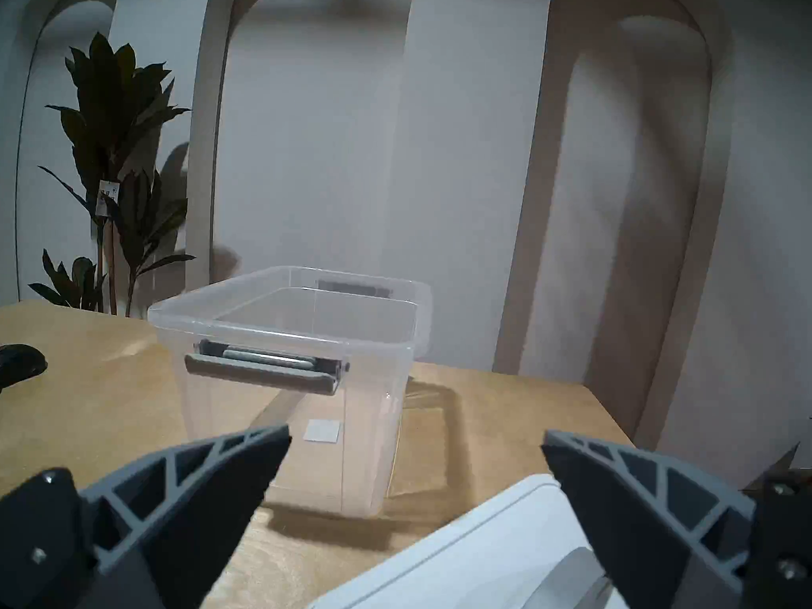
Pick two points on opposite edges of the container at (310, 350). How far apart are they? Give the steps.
Real size ≈ 16.5 cm
Edges: (175, 372), (402, 401)
Size in pixels = sqrt((402 - 175)^2 + (401 - 372)^2) = 229 px
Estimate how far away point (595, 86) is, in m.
1.477
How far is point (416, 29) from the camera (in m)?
1.282
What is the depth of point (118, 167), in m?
1.302
